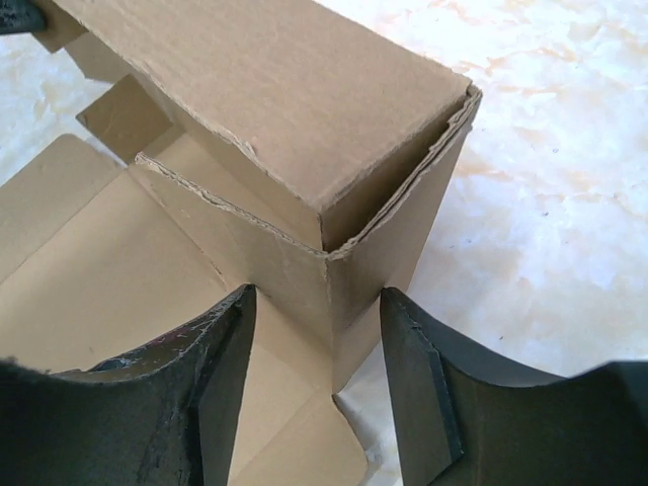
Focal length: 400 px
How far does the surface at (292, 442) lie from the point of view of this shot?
24.3 cm
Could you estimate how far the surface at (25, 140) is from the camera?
38.2 cm
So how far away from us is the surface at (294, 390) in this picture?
25.4 cm
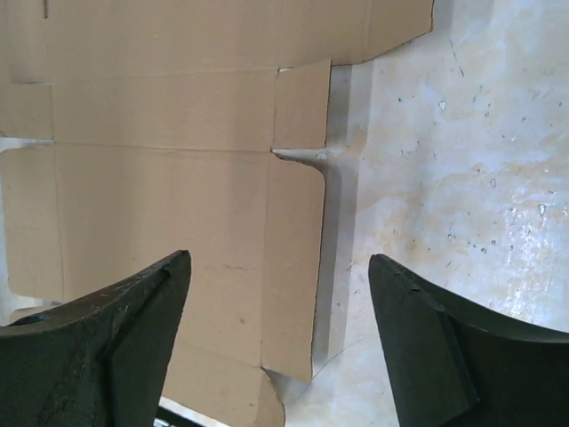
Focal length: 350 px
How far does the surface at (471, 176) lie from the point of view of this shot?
21.4 cm
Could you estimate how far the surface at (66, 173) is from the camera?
36.3 cm
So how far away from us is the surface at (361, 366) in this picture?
25.9 cm
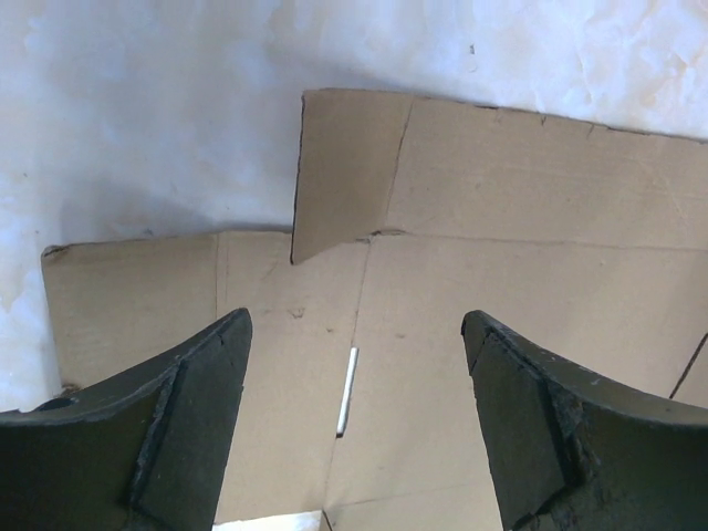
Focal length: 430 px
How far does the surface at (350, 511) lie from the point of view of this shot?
27.4 cm
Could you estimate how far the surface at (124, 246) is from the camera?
16.7 cm
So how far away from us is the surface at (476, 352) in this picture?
13.7 cm
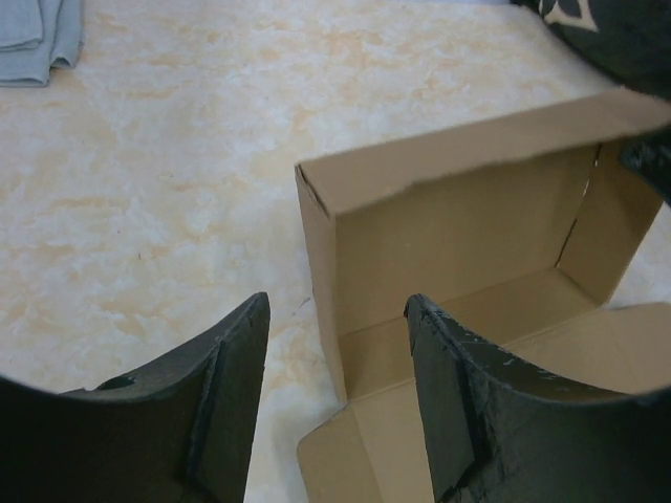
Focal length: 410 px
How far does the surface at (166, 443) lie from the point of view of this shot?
6.3 cm
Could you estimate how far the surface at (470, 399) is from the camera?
8.0 cm
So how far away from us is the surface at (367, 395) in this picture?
33.2 cm
